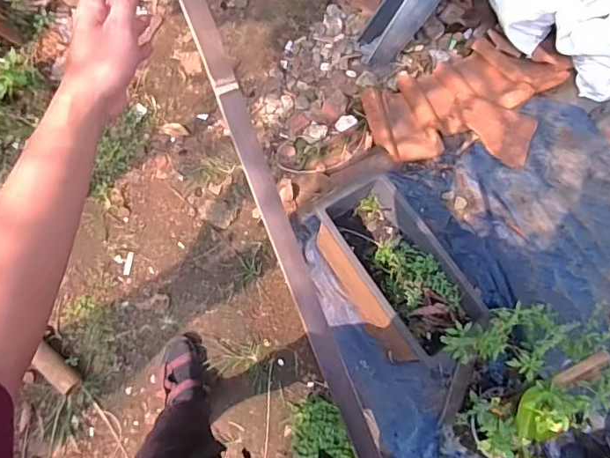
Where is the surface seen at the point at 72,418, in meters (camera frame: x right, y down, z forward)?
(-0.653, 0.533, 1.415)

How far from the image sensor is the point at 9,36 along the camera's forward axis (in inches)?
67.75

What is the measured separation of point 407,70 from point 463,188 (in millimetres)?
530

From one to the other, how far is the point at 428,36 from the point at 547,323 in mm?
1223

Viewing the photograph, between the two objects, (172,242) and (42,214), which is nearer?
(42,214)

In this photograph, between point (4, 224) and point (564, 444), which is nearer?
point (4, 224)

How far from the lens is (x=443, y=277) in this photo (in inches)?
51.19

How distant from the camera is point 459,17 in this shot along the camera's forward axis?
1.93 meters

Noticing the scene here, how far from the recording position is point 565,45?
1701 millimetres

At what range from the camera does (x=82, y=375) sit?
144.4 centimetres

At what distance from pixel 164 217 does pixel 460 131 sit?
1.04 metres

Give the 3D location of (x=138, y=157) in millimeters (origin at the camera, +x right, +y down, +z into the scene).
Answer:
(-560, -242, 1689)

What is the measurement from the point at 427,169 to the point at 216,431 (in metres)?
1.06

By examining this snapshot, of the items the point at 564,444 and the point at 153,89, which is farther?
the point at 153,89

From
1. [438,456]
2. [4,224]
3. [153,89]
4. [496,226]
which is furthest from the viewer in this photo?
[153,89]

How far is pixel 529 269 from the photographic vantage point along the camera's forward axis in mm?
1540

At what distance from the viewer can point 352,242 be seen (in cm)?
138.7

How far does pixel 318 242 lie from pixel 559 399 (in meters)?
0.74

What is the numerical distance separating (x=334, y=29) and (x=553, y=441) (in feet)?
5.19

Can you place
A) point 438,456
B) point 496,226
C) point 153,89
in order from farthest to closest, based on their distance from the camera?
point 153,89
point 496,226
point 438,456

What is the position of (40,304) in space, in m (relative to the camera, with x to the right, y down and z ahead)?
(-0.221, 0.063, 0.421)

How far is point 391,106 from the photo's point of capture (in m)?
1.75

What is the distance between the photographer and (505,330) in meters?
1.15
